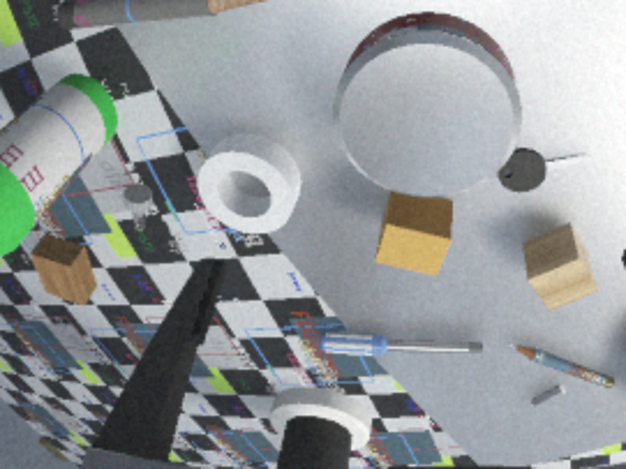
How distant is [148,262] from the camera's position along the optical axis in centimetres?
38.8

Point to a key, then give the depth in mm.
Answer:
(532, 169), 263 mm

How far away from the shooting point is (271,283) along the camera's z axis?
0.370m

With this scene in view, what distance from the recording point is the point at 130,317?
444mm

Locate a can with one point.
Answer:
[428, 105]

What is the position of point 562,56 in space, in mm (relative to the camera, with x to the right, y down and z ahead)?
(116, -83, 223)

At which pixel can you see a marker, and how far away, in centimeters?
[158, 5], 23.6 centimeters

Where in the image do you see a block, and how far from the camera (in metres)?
[414, 232], 0.268 metres

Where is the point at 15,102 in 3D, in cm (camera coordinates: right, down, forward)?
(-20.5, -7.8, 32.1)

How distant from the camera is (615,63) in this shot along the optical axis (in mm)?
217

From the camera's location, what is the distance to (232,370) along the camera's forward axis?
460mm

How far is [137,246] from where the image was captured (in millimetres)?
379

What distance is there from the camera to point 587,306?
1.071 ft

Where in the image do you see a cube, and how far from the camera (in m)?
(560,266), 0.268 m

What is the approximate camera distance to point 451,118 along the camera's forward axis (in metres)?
0.221
